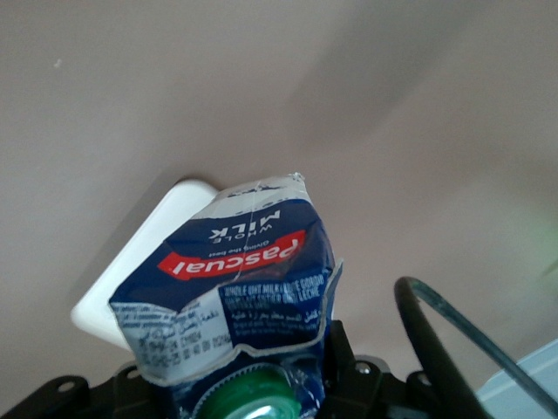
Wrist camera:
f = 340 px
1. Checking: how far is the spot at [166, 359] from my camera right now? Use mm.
99
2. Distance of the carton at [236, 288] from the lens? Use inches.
4.1
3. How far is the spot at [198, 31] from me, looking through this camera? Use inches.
13.4
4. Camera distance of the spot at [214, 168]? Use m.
0.413
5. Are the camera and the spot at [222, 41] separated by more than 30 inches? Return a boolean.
False
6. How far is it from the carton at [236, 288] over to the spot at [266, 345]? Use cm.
2.2
